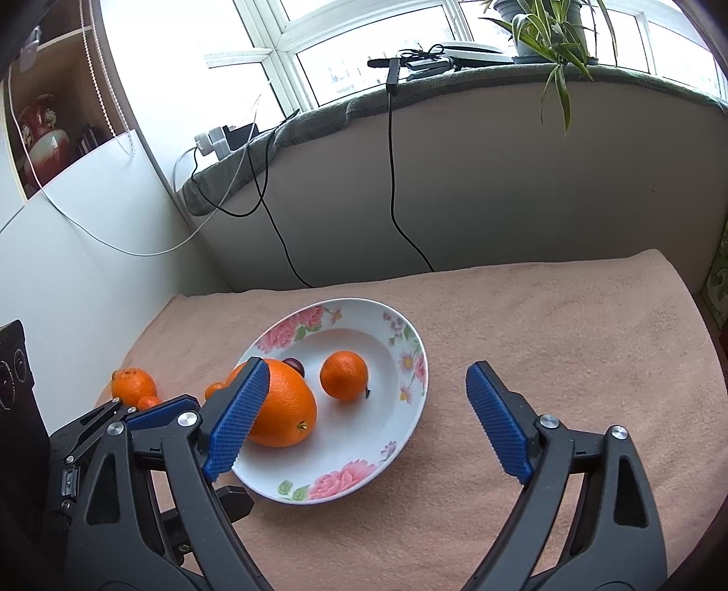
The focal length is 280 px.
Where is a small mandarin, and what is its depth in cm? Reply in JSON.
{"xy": [344, 375], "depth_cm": 18.9}
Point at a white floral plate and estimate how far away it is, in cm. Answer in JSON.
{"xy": [410, 409], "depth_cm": 15.9}
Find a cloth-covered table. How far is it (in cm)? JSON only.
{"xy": [569, 346], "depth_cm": 17.2}
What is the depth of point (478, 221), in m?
0.38
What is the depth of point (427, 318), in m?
0.25
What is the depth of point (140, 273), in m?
0.45
